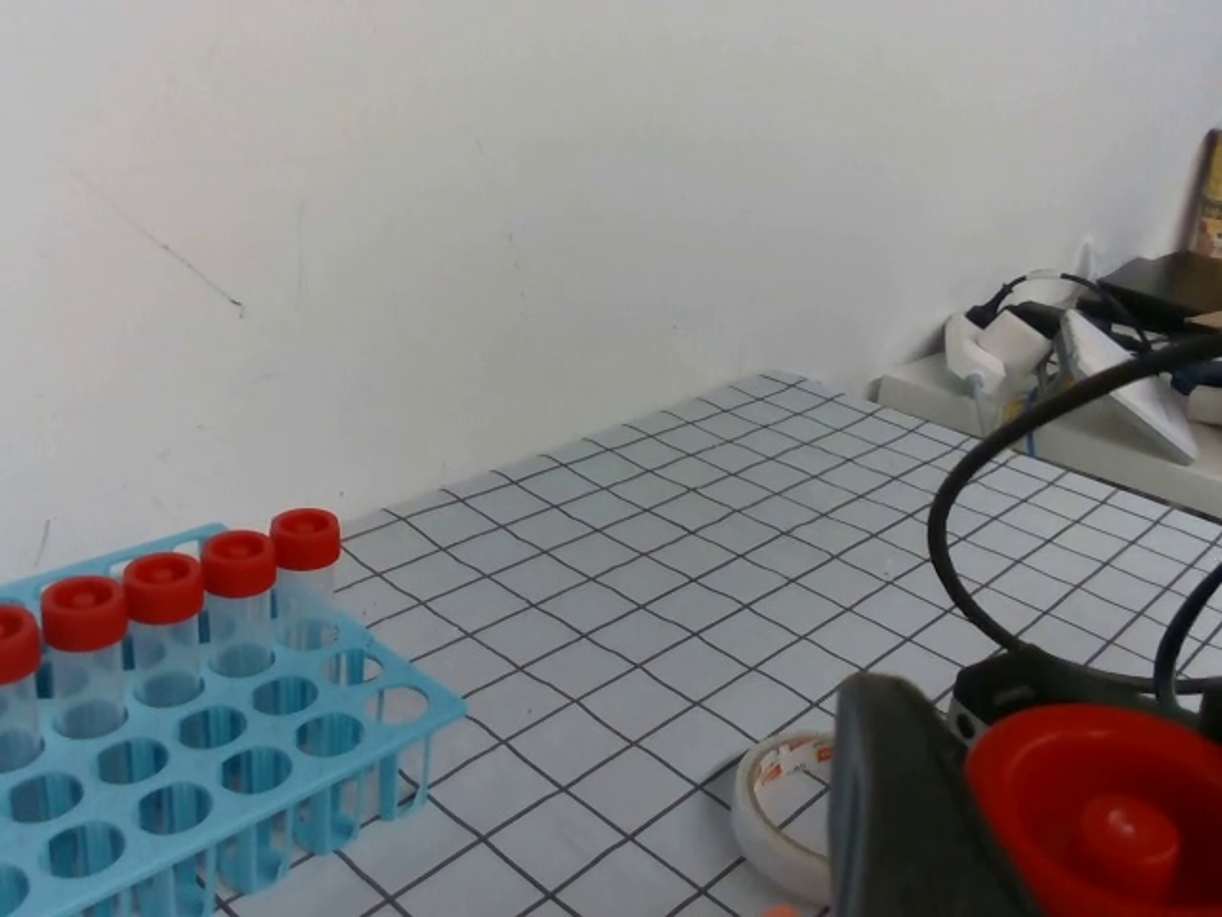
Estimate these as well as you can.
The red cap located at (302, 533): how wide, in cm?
2.6

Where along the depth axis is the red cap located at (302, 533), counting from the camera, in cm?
47.9

